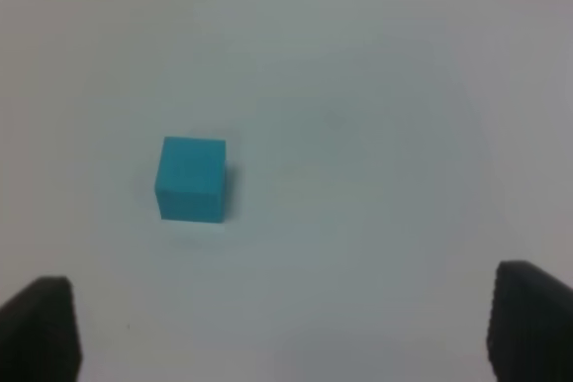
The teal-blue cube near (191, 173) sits 26.0 cm from the gripper's fingertips.
